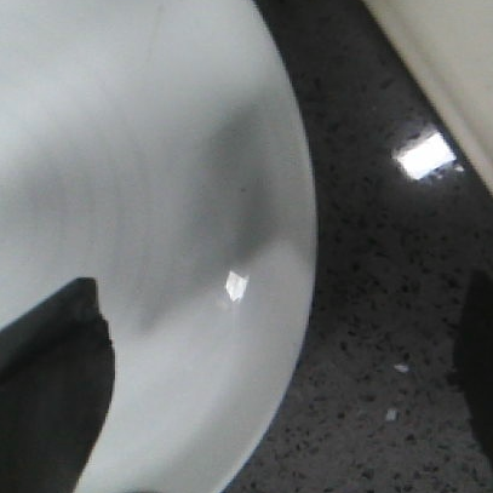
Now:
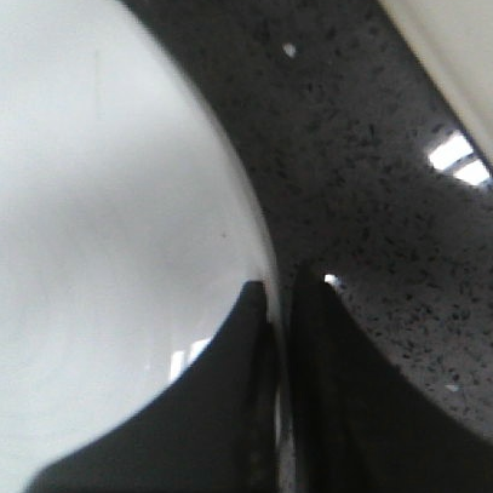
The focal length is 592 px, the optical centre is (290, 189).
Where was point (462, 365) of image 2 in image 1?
[412, 342]
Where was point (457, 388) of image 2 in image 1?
[407, 368]
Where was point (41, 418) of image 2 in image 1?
out of view
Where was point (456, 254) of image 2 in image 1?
[406, 221]
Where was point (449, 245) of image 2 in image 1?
[399, 210]
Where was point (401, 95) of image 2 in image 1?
[348, 44]
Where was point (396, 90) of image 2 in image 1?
[343, 38]
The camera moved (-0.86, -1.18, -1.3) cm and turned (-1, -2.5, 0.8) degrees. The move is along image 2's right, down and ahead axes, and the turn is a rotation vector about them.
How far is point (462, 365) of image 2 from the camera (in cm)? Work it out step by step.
Match in image 1: (412, 342)
Lens distortion: small
Without the rotation = (412, 342) rotated by (1, 2.5, -0.8) degrees = (441, 331)
Parallax in y = 331 - 365 = -34 px
Pixels from centre = 331 - 189 = 142 px
Depth = (focal length * move down - pixels from centre * move ahead) / parallax = (592 * (-1.18) - 142 * (-1.3)) / (-34) = (-698.56 - (-184.6)) / (-34) = -513.96 / (-34) = 15.1 cm
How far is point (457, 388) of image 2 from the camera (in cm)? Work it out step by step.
Match in image 1: (407, 368)
Lens distortion: small
Without the rotation = (407, 368) rotated by (1, 2.5, -0.8) degrees = (436, 357)
Parallax in y = 357 - 388 = -31 px
Pixels from centre = 357 - 189 = 168 px
Depth = (focal length * move down - pixels from centre * move ahead) / parallax = (592 * (-1.18) - 168 * (-1.3)) / (-31) = (-698.56 - (-218.4)) / (-31) = -480.16 / (-31) = 15.5 cm
